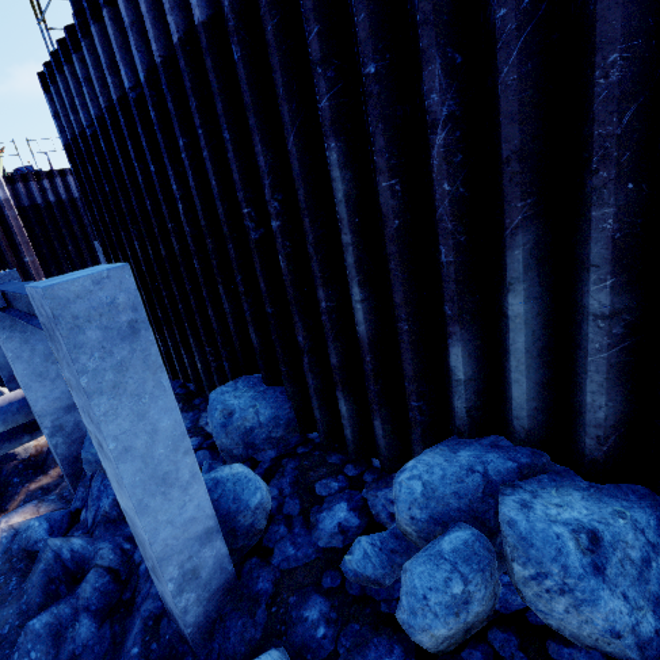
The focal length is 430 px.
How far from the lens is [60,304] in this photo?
2.82m

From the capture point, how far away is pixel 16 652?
14.3 feet

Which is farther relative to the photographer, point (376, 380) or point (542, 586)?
point (376, 380)

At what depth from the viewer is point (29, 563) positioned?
6009 mm

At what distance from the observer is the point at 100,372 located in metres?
3.03

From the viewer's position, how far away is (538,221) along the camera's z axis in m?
2.96

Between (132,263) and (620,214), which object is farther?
(132,263)

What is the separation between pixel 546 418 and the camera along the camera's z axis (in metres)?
3.41

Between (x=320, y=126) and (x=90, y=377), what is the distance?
9.47ft

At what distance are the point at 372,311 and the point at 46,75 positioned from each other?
25.4 feet

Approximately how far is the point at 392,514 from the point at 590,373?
2224mm

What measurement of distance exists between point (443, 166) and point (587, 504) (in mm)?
2511

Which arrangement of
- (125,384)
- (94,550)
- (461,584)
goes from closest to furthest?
(461,584), (125,384), (94,550)

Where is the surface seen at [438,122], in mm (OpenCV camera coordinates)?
(726, -1405, 3111)

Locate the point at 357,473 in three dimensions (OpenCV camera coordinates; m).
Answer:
(0.30, 1.67, 4.95)

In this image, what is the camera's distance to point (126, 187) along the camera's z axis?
7171 millimetres

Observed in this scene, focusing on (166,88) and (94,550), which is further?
(94,550)

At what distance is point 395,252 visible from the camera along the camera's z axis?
3.73 m

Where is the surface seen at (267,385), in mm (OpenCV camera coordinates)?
(-895, 799, 6024)

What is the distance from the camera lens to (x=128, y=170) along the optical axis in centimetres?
676

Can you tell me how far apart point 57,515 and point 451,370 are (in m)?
6.94

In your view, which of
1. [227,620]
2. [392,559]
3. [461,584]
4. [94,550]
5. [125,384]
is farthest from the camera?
[94,550]

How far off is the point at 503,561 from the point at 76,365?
11.4 ft
